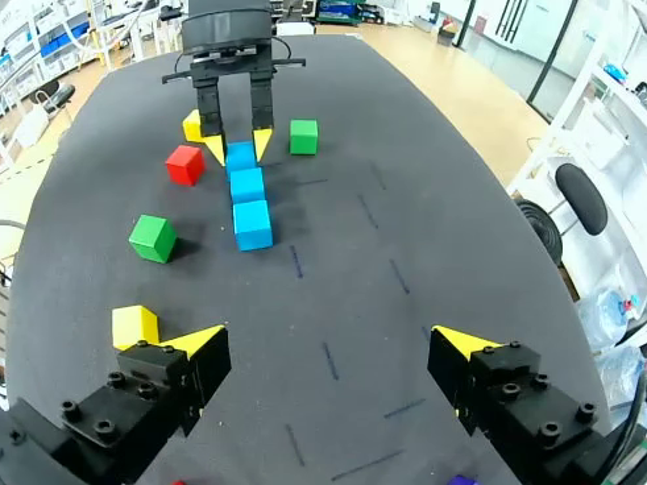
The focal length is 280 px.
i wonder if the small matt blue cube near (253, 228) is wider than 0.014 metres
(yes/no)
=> yes
